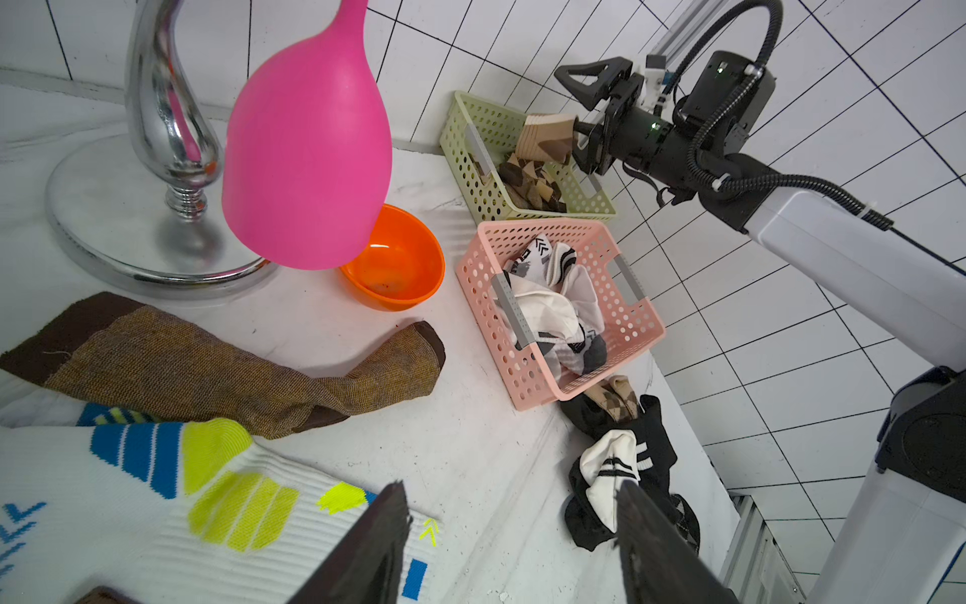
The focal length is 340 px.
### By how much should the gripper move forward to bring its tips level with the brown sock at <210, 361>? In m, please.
0.125 m

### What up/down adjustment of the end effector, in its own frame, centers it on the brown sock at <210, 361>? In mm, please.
47 mm down

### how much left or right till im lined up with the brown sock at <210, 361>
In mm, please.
195 mm left

